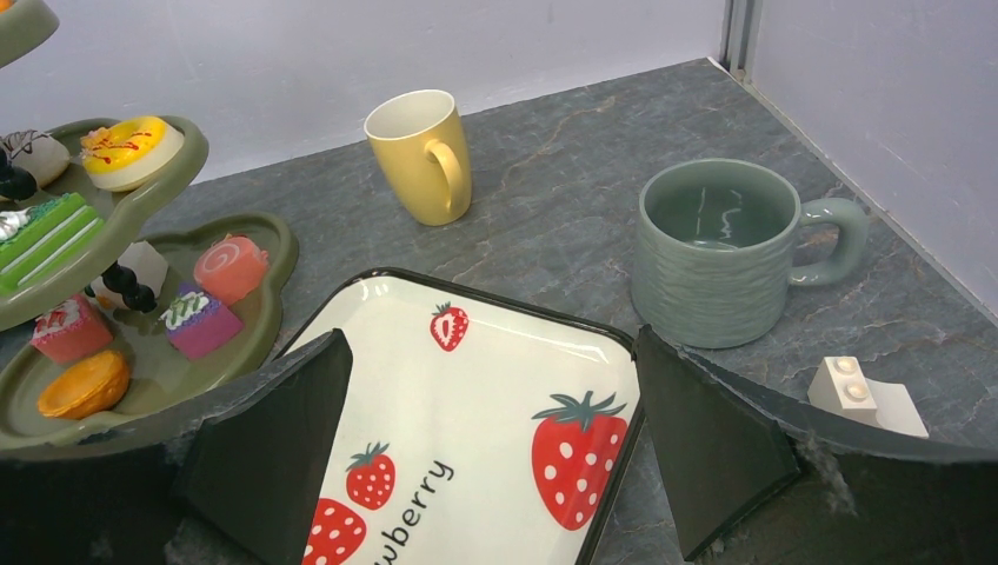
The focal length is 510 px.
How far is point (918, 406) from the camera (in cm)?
28.1
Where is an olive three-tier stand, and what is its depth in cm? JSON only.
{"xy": [152, 354], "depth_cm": 43.1}
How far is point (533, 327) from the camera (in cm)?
36.7
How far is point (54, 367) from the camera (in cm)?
44.4
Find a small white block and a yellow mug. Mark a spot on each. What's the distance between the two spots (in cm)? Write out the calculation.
Small white block: at (866, 394), depth ≈ 25.1 cm
Yellow mug: at (420, 157), depth ≈ 41.1 cm
Gap in the image plane ≈ 29.2 cm
Depth gap = 41.1 - 25.1 = 16.0 cm
Straight-line distance = √(gap in the image plane² + depth gap²) = √(29.2² + 16.0²) = 33.3 cm
